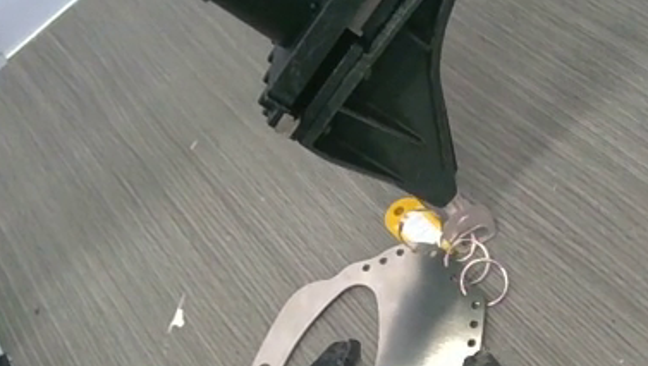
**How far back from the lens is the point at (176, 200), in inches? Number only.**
18.7

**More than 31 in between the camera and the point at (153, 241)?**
No.

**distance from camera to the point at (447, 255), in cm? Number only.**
36.9

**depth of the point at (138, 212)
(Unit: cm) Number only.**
48.3

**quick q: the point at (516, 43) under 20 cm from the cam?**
No.

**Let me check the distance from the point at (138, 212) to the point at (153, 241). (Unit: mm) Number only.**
29

